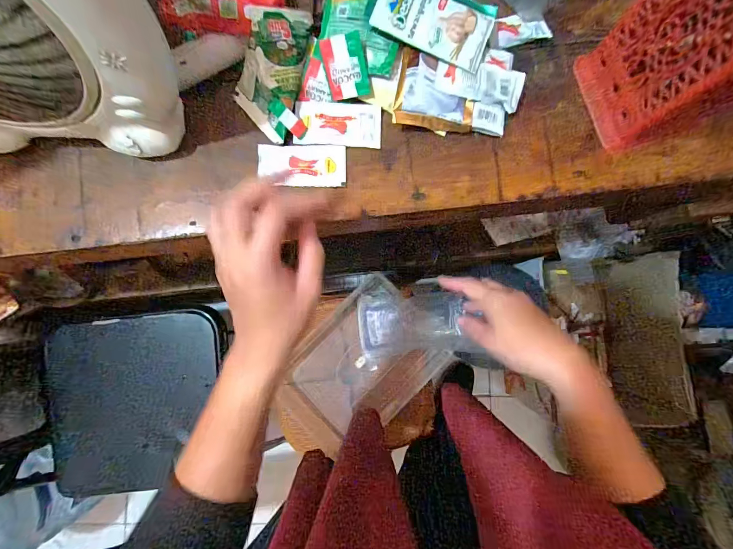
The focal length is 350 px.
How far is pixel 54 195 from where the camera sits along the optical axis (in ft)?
1.029

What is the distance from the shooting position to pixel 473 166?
12.44 inches

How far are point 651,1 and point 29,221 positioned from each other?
1.743 ft

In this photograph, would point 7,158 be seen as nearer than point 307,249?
No

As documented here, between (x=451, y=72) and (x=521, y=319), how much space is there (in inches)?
8.71

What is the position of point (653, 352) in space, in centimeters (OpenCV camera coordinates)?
(80.4, 21.7, 97.0)

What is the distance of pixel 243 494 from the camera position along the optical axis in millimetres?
257

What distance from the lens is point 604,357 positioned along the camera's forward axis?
1116 millimetres

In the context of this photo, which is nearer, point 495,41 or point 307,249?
point 307,249

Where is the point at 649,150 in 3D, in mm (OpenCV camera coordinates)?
(252, -110, 309)

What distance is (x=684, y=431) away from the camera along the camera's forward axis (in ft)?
2.977

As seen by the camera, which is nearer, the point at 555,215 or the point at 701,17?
the point at 701,17

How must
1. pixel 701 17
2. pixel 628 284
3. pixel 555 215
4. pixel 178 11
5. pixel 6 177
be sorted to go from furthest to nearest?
pixel 628 284 > pixel 555 215 > pixel 6 177 > pixel 178 11 > pixel 701 17

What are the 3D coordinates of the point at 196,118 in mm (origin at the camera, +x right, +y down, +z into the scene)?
(-152, -140, 311)

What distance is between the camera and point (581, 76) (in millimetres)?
320

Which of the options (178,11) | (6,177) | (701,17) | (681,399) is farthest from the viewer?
(681,399)

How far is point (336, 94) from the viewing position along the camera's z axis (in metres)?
0.312

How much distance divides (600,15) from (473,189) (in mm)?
211

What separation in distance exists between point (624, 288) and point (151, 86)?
1212 millimetres

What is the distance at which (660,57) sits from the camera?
0.838ft

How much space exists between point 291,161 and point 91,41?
0.146 m

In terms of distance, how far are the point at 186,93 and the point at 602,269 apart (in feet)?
3.914

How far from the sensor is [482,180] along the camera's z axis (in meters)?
0.314
